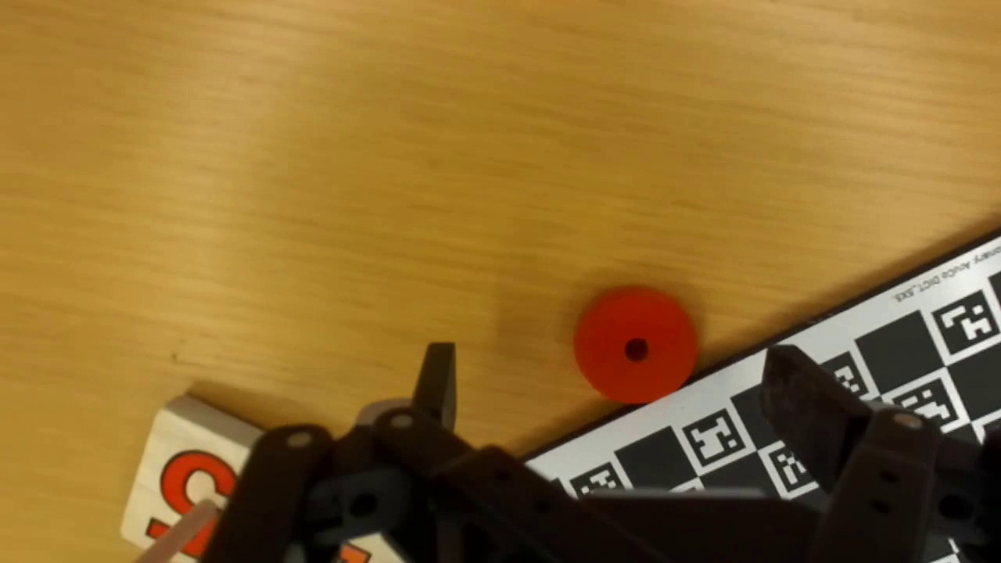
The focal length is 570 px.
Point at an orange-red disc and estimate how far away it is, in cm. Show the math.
Position in the image: (633, 326)
Edge pixels: (592, 301), (678, 386)
Span in the image = sqrt((678 - 592)^2 + (386 - 301)^2) = 121 px
True span: about 3.7 cm
Distance from the camera = focal length * true span / span in the image = 570 * 3.7 / 121 = 17.4 cm
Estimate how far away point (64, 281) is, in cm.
18.4
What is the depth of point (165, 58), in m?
0.167
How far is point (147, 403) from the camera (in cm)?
19.3
